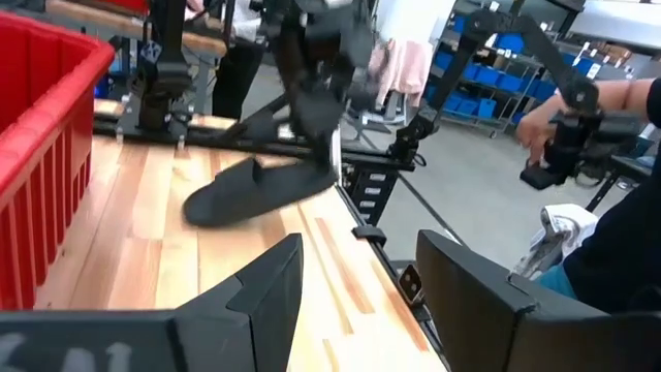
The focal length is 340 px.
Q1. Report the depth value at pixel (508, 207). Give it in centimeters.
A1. I'd estimate 349.8 centimeters.

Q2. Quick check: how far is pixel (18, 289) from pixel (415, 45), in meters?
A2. About 2.796 meters.

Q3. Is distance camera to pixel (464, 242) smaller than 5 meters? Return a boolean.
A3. True

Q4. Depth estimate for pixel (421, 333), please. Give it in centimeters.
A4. It's about 44.7 centimeters away.

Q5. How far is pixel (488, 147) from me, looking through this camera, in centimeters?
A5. About 543.0 centimeters.

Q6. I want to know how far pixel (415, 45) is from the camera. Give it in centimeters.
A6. I'd say 261.9 centimeters.

